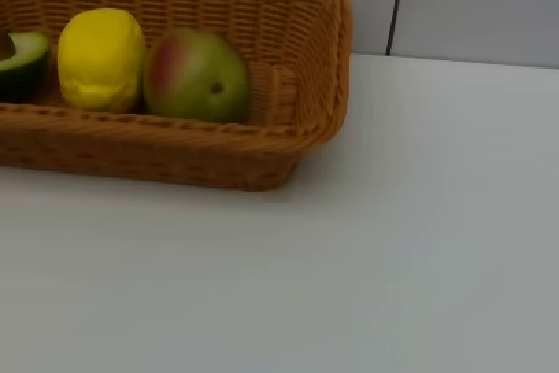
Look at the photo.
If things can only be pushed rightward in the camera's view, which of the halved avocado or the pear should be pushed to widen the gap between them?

The pear

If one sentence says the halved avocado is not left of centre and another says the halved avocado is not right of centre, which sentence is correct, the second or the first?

The second

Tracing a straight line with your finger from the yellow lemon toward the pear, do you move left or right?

Right

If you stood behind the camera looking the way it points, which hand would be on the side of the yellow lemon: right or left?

Left

